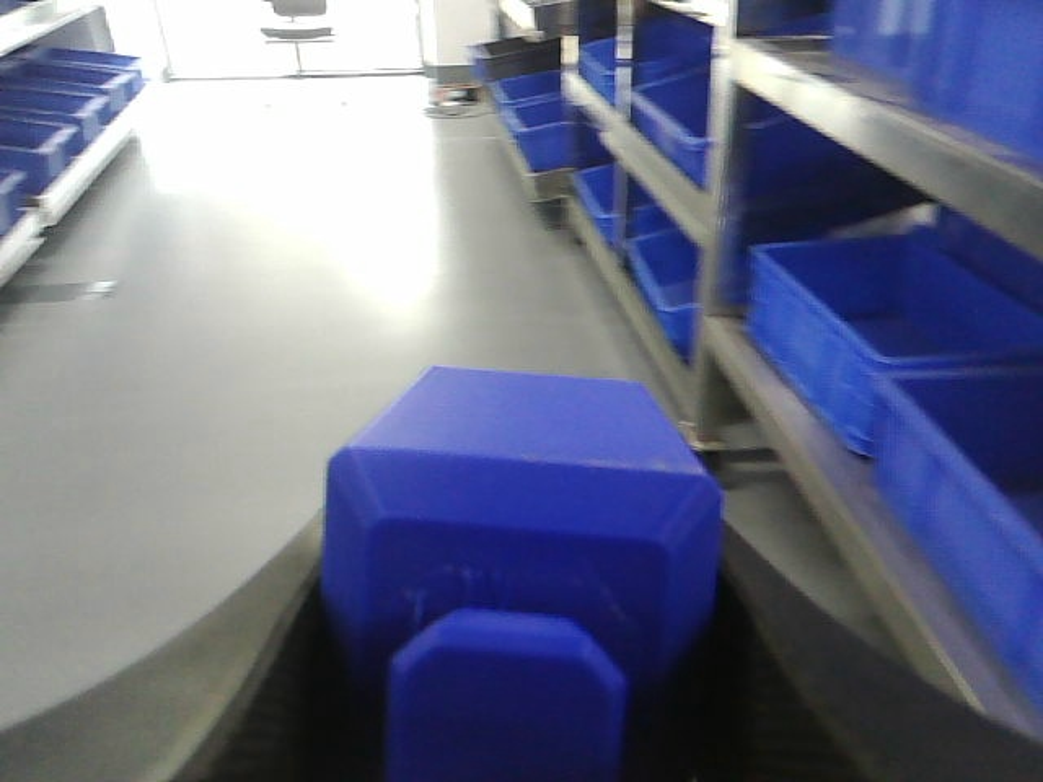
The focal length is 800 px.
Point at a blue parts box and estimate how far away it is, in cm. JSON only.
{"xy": [825, 351], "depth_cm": 116.1}
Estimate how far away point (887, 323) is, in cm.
143.1
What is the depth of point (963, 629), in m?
0.83
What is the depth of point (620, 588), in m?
0.09
